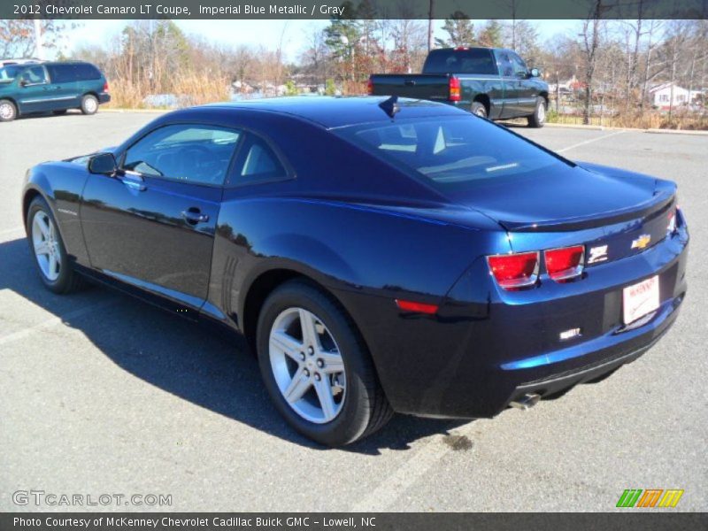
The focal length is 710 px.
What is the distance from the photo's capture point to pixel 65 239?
5.07 meters

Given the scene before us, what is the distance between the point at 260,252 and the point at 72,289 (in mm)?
2625

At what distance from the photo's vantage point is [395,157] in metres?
3.32

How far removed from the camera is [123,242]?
4.42 metres

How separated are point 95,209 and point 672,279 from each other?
3481mm

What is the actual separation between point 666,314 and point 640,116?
19021 mm

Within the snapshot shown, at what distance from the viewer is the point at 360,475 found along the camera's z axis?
10.0 feet

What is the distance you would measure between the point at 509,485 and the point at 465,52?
47.8ft

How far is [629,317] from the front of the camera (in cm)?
297

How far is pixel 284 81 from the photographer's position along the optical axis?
27.7 m

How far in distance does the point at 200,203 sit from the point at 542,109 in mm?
15925

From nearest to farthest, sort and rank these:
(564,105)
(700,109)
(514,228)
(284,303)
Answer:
1. (514,228)
2. (284,303)
3. (700,109)
4. (564,105)

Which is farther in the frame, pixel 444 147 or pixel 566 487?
pixel 444 147

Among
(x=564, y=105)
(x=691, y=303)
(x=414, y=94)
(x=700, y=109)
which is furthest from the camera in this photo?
(x=564, y=105)

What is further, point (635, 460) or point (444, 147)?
point (444, 147)

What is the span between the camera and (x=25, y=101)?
22.0 meters

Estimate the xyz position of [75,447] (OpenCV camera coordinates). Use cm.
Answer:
(-130, 85, 331)

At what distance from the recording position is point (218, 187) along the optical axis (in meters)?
3.76

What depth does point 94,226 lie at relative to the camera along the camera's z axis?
468cm

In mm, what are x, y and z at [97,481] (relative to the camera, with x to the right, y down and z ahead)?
(-1096, 925, 3035)

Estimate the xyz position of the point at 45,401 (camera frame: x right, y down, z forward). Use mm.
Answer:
(-1635, 720, 3762)

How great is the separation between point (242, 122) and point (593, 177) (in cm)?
186

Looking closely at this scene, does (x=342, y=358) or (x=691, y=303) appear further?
(x=691, y=303)
